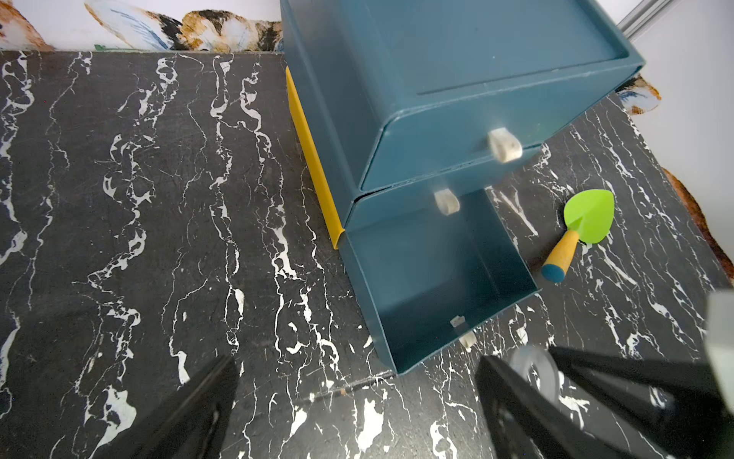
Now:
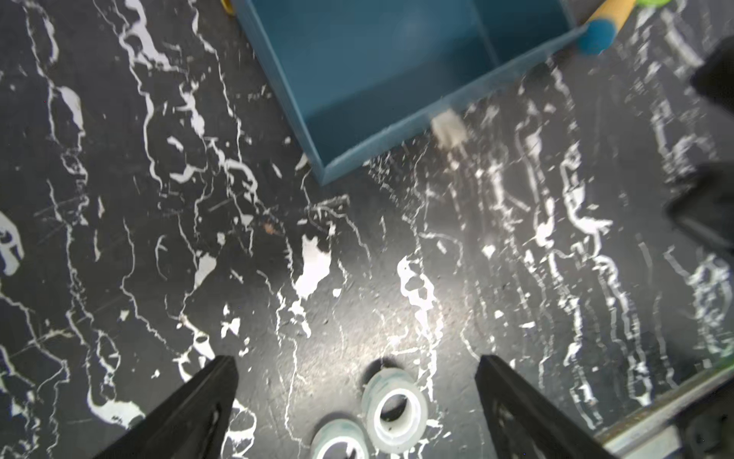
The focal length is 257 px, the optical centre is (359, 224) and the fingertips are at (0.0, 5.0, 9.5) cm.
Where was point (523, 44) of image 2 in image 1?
[510, 285]
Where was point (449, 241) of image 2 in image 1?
[467, 410]
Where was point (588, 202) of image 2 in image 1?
[568, 383]
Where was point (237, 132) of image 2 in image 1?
[330, 320]
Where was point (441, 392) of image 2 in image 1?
out of view
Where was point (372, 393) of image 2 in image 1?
out of view
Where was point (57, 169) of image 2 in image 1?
[223, 341]
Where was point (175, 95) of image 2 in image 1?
[297, 295]
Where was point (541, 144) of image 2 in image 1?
[527, 335]
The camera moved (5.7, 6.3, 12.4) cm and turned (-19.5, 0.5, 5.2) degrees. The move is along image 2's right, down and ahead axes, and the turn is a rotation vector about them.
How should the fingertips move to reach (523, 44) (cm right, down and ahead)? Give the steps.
Match in image 1: (510, 285)
Lens distortion: small, but non-square pixels can throw off triangulation
Depth by eye ~ 19.6 cm
Right of the camera ~ 12.6 cm
Down from the camera ~ -12.9 cm
From the fingertips = (right, down, depth) - fingertips = (12.6, -12.9, 19.6) - (0.0, 5.0, 9.5) = (12.6, -17.9, 10.1) cm
Would closing now pinch that exact spot? no
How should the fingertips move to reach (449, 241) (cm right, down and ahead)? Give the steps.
Match in image 1: (467, 410)
Lens distortion: small, but non-square pixels can throw off triangulation
Depth by eye ~ 21.0 cm
Right of the camera = (x - centre x) * depth / focal length = (449 - 359) * 21.0 / 257 = 7.4 cm
Down from the camera = (y - centre y) * depth / focal length = (241 - 224) * 21.0 / 257 = 1.4 cm
From the fingertips = (right, down, depth) - fingertips = (7.4, 1.4, 21.0) - (0.0, 5.0, 9.5) = (7.4, -3.6, 11.5) cm
Would closing now pinch that exact spot? no
